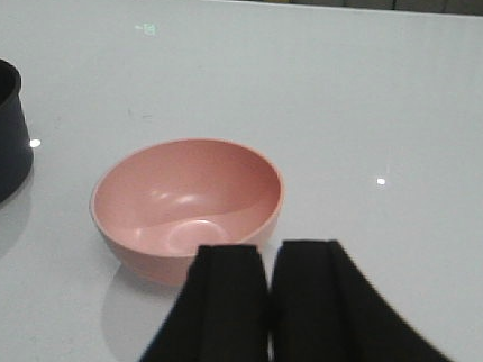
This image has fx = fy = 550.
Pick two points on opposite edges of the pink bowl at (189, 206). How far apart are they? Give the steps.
Physical size ≈ 13.2 cm
Edges: (104, 239), (277, 170)
Size in pixels = √((277 − 104)² + (239 − 170)²) = 186 px
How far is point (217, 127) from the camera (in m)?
0.572
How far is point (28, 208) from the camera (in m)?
0.460
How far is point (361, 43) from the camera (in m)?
0.758
